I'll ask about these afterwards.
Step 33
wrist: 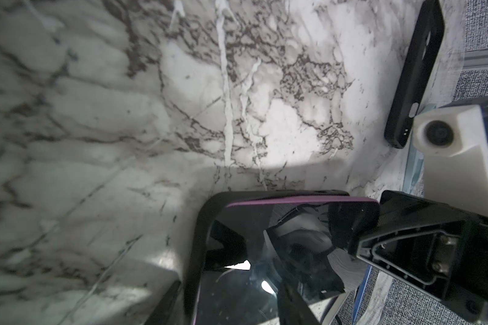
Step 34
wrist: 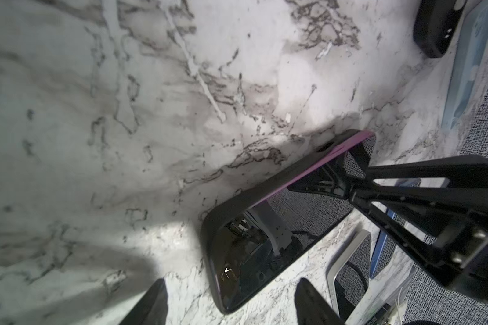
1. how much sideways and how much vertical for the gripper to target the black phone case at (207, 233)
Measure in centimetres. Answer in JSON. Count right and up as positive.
{"right_cm": -1.0, "up_cm": 1.7}
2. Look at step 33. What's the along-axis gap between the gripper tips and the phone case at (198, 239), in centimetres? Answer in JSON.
{"estimate_cm": 0.9}
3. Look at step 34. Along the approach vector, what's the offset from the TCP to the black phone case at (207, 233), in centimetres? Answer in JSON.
{"estimate_cm": 1.8}
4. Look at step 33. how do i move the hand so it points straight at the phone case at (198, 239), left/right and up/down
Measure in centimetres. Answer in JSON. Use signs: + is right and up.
{"right_cm": -1.3, "up_cm": 2.1}
